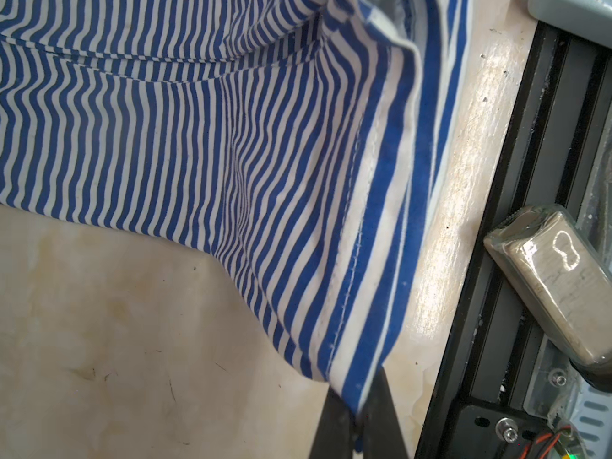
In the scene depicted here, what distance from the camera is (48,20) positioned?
22.6 centimetres

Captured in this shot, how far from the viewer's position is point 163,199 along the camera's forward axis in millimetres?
225

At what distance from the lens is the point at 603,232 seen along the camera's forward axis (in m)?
0.182

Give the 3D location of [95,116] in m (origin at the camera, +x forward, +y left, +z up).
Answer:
(0.229, 0.139, 0.072)

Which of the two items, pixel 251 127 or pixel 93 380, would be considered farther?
pixel 93 380

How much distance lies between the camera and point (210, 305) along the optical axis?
23.6 cm

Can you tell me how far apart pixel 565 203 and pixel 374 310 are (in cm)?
19.8

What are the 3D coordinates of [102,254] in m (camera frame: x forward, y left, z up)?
(0.244, 0.141, -0.016)

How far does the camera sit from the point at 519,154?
19.1 cm

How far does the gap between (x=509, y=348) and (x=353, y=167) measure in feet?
0.676

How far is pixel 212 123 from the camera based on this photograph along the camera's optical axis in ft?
0.690

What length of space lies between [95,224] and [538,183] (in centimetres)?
31.0

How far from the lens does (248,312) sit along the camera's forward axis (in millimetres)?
232

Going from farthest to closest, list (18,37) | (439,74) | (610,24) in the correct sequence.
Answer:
(18,37) → (610,24) → (439,74)

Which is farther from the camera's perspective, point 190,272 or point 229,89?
point 190,272

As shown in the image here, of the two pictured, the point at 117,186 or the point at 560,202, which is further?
the point at 117,186

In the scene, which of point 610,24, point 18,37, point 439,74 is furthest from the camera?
point 18,37

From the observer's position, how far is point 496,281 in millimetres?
202

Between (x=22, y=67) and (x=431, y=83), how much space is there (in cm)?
27.9

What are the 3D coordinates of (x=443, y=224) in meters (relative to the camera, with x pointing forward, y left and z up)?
(0.204, -0.098, 0.004)

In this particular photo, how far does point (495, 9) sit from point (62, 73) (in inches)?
11.61

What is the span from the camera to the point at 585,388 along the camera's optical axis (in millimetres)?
193
